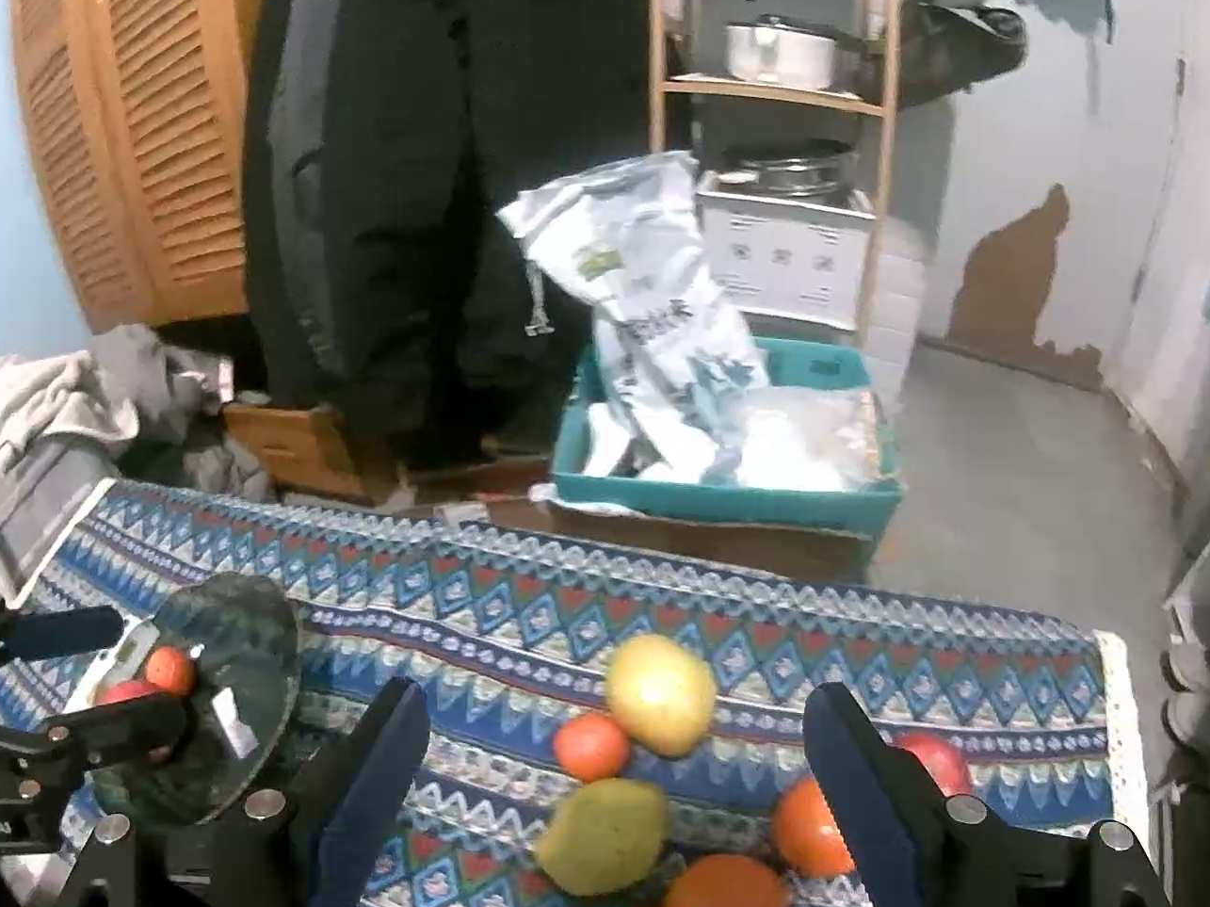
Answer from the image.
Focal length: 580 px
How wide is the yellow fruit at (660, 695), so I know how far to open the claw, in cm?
Something like 7 centimeters.

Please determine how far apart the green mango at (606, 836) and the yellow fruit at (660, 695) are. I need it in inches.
I get 3 inches.

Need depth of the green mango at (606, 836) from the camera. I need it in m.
The depth is 0.27 meters.

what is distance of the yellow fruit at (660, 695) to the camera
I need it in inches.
Somewhere near 13 inches.

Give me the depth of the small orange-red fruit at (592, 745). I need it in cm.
Looks like 33 centimeters.

